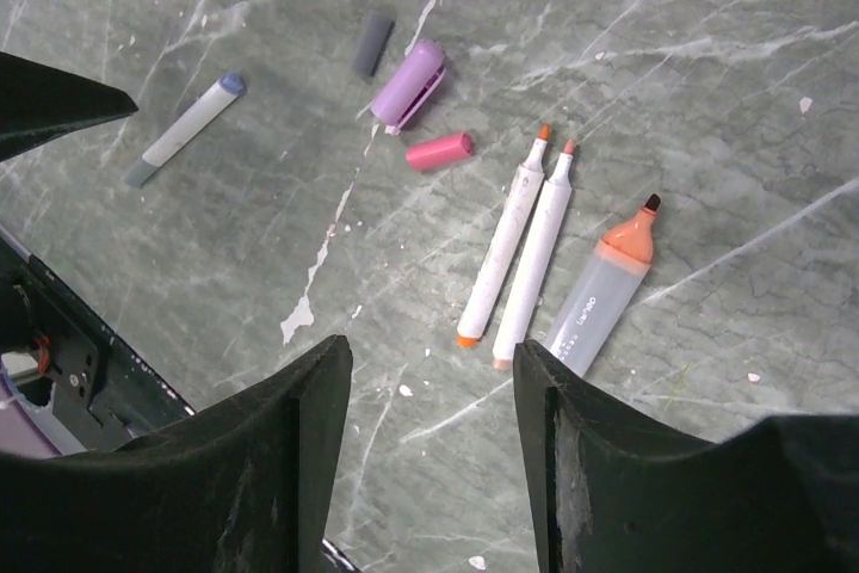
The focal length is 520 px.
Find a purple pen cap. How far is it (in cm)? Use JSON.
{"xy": [415, 78], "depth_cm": 23.3}
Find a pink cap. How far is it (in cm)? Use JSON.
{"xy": [451, 148], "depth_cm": 24.2}
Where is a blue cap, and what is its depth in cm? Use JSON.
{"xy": [233, 84], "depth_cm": 29.4}
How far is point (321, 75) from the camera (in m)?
0.277
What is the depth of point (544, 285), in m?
0.246
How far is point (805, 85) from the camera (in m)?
0.188
